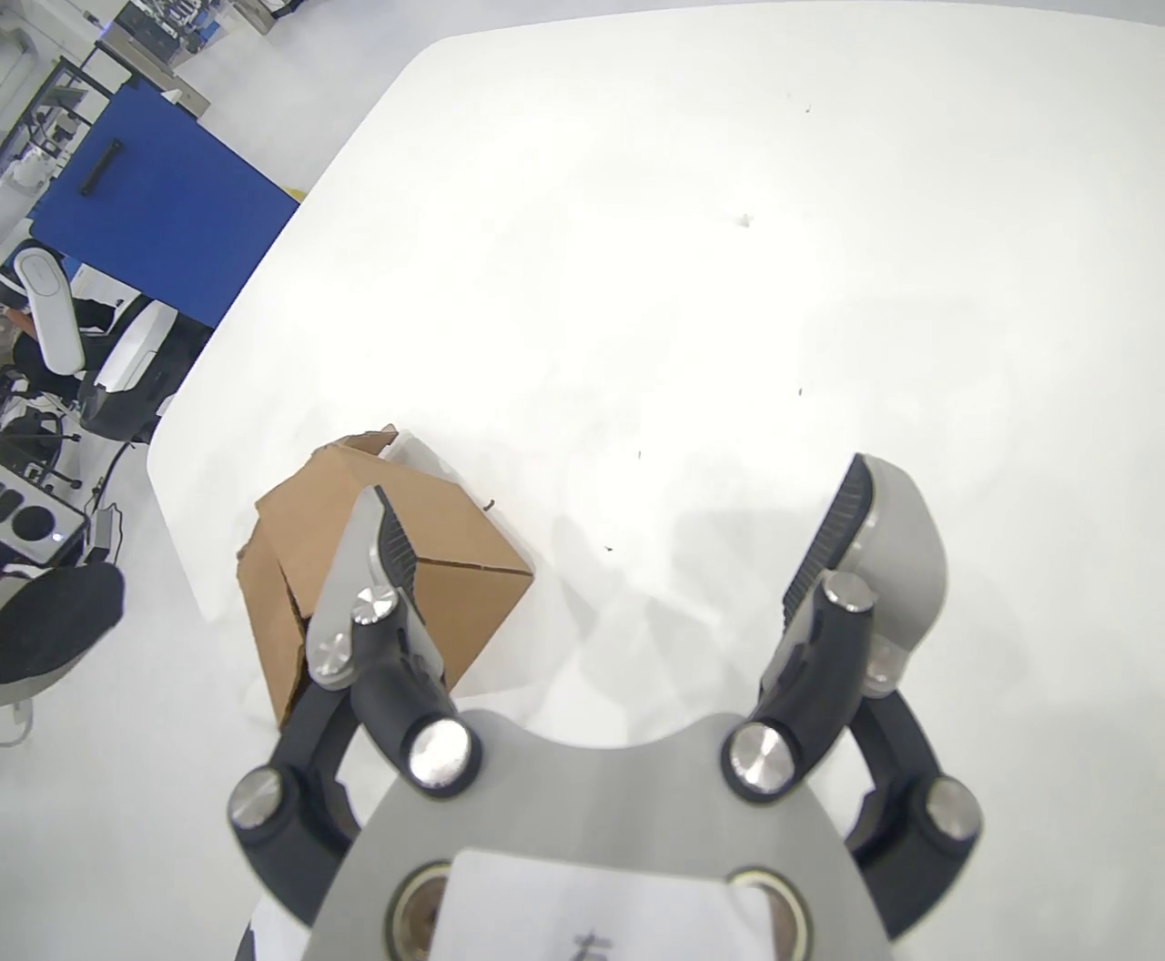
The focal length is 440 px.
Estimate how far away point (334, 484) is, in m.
0.18
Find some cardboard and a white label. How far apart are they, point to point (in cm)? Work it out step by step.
Cardboard: at (471, 579), depth ≈ 17.6 cm
White label: at (503, 905), depth ≈ 4.3 cm
Difference in the image plane ≈ 4.0 cm
Depth difference = 17.6 - 4.3 = 13.3 cm
Total distance = sqrt(difference in the image plane^2 + depth difference^2) = sqrt(4.0^2 + 13.3^2) = 13.9 cm
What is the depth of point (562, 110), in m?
0.33
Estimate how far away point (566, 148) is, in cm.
31.4
